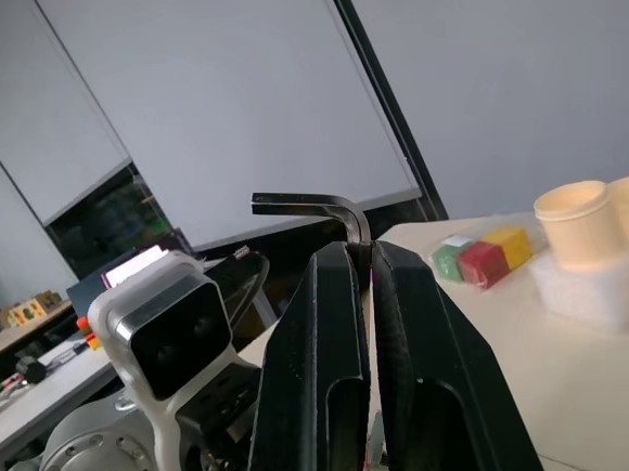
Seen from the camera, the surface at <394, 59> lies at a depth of 36.8 inches.
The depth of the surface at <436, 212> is 42.5 inches.
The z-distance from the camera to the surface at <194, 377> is 6.8 inches.
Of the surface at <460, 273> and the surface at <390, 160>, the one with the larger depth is the surface at <390, 160>.
